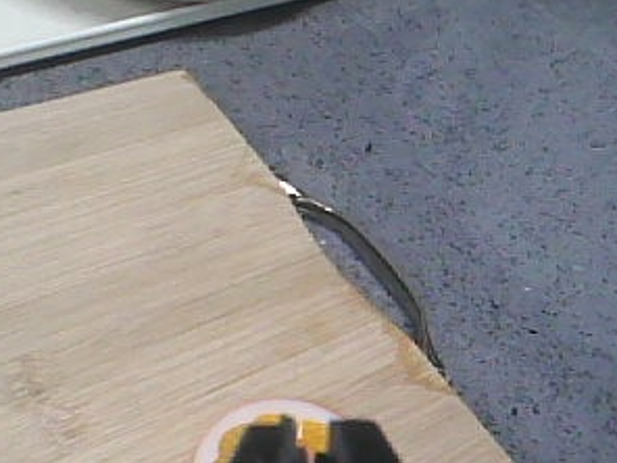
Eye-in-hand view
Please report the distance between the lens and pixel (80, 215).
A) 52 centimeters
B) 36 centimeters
B

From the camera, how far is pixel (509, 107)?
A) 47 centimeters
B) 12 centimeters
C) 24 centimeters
A

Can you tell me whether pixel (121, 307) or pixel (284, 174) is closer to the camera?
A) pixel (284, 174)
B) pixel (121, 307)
B

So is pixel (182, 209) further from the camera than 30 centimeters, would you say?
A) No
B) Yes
B

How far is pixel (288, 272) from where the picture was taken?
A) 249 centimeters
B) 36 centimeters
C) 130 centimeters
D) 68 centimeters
B

